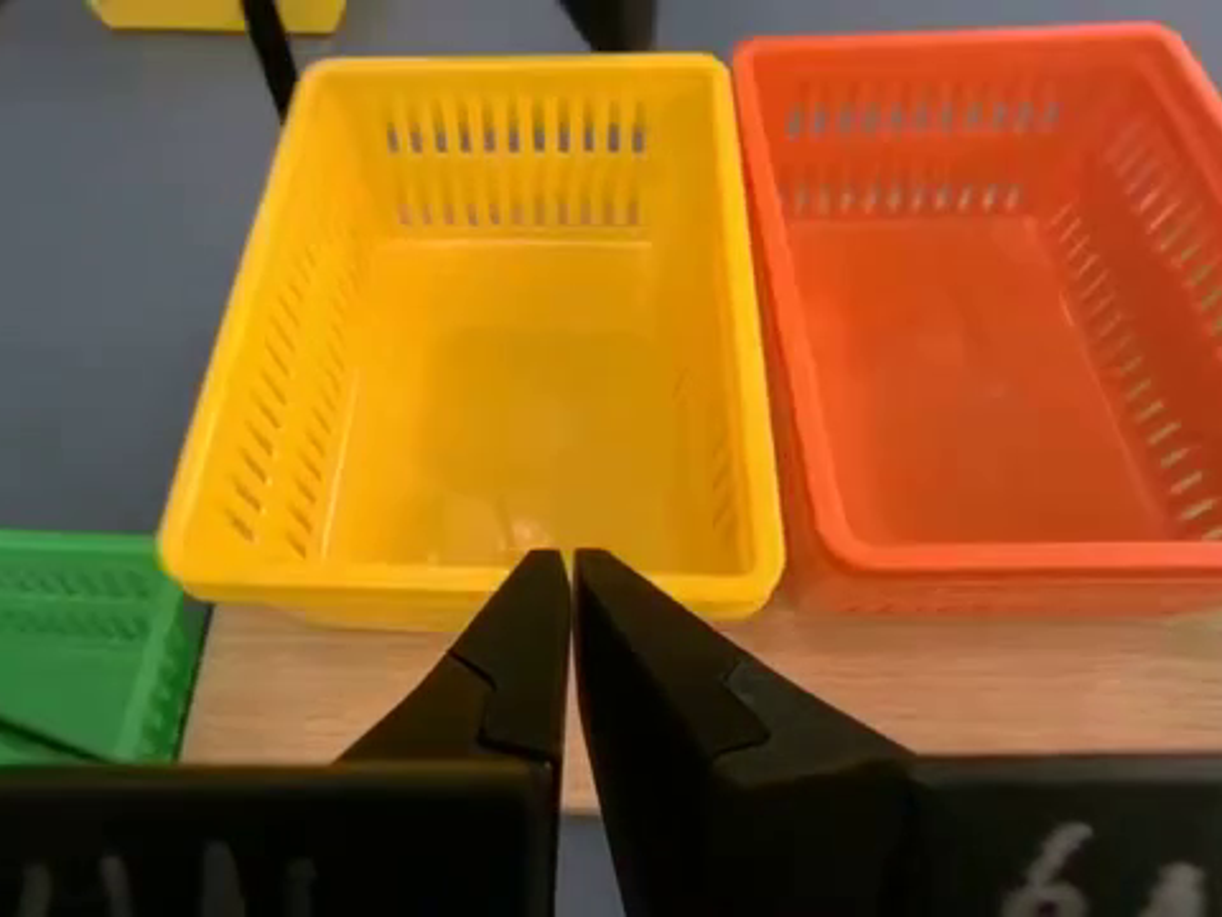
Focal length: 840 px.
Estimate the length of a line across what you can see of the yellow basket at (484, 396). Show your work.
Real span ≈ 11.1 cm
Edges: (215, 349), (757, 336)
Span in pixels = √((757 − 215)² + (349 − 336)²) = 542 px
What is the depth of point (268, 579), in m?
0.149
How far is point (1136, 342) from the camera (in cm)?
20.9
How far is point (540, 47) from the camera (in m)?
0.401
